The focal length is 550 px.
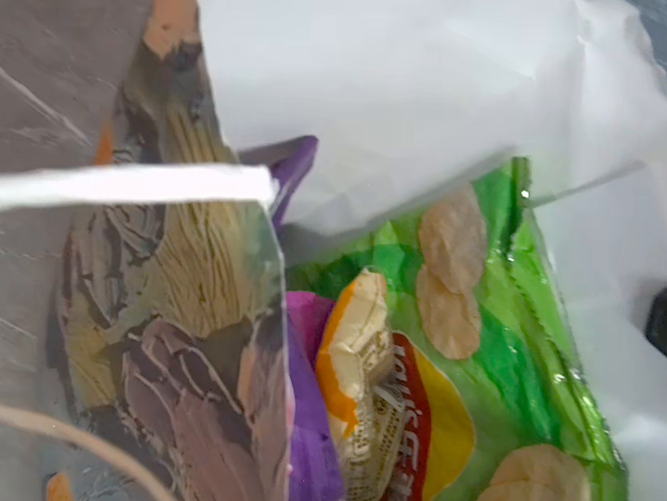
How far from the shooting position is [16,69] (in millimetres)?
363

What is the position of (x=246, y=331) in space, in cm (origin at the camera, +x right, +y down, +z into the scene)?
(-1.6, 1.3, 9.4)

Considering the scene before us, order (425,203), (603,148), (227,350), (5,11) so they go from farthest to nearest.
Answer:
(5,11) > (425,203) > (603,148) > (227,350)

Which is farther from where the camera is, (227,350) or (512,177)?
(512,177)

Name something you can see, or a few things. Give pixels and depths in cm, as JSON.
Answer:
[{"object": "green chip packet", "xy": [511, 421], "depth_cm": 21.8}]

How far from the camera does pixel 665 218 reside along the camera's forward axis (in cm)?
18.2

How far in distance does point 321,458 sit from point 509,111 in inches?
4.79

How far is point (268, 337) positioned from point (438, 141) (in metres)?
0.142

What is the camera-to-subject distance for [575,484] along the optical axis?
0.202 meters

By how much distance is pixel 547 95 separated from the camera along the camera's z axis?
185 millimetres

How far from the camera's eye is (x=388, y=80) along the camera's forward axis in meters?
0.182

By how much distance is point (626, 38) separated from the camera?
16.4cm

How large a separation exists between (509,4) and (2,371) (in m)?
0.316

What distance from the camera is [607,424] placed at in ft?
0.678

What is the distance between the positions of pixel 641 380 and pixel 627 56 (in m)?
0.097

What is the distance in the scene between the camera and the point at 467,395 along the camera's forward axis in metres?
0.227

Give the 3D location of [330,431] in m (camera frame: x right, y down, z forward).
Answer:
(-0.002, 0.055, 0.177)

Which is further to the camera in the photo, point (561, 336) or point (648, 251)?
point (561, 336)
